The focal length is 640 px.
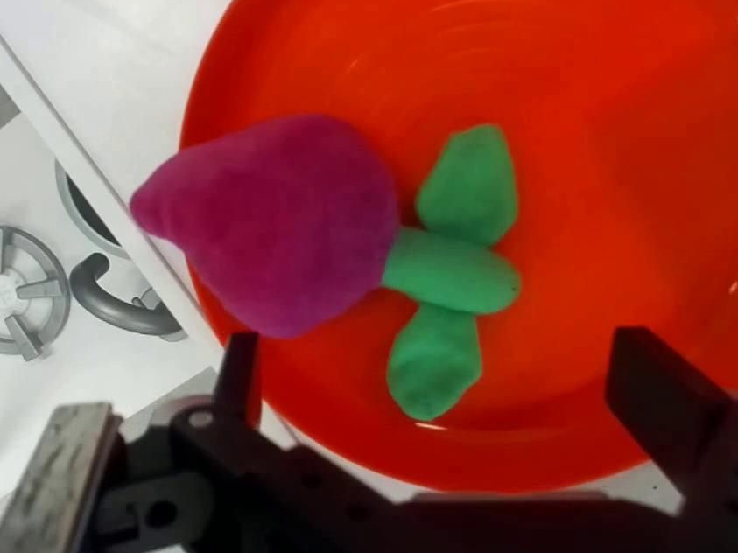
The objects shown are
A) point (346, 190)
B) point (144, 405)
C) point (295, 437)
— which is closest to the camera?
point (346, 190)

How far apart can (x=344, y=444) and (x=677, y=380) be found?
4.26 inches

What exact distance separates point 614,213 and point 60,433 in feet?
0.544

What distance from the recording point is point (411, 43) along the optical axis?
0.631 feet

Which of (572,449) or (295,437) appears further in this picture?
(295,437)

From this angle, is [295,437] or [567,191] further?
[295,437]

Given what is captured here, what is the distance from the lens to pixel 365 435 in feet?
0.703

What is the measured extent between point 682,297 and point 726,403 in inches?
3.17

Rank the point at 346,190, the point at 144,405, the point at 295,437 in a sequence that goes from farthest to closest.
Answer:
the point at 144,405 → the point at 295,437 → the point at 346,190

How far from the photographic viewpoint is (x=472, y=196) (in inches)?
7.54

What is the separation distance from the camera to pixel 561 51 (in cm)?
19.0

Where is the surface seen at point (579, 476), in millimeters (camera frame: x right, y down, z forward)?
(66, 63, 208)

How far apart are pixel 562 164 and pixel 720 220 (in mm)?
48

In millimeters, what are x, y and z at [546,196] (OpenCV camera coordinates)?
(54, -25, 202)

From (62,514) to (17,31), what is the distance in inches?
6.86

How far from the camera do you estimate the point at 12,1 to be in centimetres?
19.8

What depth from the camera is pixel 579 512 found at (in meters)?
0.096

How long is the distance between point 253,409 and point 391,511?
5.7cm

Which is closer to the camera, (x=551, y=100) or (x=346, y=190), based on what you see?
(x=346, y=190)

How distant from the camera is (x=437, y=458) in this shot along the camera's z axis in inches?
8.47

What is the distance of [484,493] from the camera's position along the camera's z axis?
21.2 cm

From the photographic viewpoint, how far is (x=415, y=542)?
3.00 inches

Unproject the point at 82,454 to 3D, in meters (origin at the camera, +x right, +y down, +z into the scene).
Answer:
(-0.046, 0.028, 0.099)
